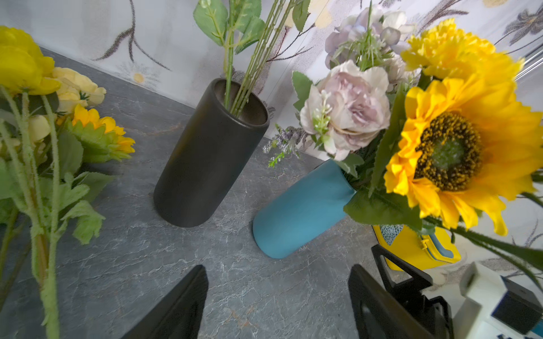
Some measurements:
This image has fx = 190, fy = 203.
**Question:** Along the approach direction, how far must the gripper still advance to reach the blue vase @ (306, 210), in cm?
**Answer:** Approx. 15.9 centimetres.

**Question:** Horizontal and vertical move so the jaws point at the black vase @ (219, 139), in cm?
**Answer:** That's 5.7 centimetres to the left and 2.6 centimetres up.

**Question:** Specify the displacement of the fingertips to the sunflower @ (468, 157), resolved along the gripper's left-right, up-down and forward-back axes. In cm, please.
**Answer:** 12.4 centimetres to the right, 3.9 centimetres up and 4.9 centimetres forward, gripper frame.

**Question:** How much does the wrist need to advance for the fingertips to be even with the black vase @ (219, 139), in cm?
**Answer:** Looks like 12.0 centimetres.

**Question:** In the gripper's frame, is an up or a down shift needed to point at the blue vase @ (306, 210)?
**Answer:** For pointing at the blue vase @ (306, 210), the required vertical shift in the gripper frame is down.

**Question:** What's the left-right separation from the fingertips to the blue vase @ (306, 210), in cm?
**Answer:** From here, 4.5 centimetres to the right.

